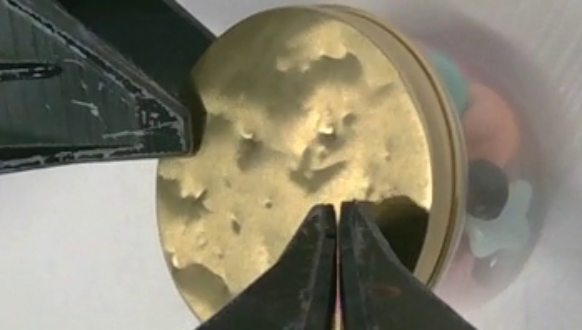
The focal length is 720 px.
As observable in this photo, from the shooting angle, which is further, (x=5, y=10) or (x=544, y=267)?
(x=544, y=267)

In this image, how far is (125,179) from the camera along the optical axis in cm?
31.6

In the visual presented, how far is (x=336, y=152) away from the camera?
0.510ft

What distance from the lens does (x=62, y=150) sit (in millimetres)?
179

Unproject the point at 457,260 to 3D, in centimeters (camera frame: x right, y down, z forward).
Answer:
(4.8, 2.7, 20.4)

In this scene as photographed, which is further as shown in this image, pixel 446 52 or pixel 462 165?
pixel 446 52

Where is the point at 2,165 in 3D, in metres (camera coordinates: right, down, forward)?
(-0.068, 0.000, 0.176)

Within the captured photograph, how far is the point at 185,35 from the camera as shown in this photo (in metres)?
0.225

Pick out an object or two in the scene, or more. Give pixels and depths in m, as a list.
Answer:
- lid [304, 127]: 0.160 m

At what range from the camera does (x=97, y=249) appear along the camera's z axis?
0.326 meters

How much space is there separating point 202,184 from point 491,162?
8.1cm

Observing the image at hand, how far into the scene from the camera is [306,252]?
0.114 meters

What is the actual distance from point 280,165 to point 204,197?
0.93 inches

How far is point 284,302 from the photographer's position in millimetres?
93

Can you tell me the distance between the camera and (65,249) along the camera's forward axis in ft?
1.123

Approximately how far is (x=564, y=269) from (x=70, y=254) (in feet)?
0.759

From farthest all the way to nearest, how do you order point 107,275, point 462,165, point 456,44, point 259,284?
1. point 107,275
2. point 456,44
3. point 462,165
4. point 259,284
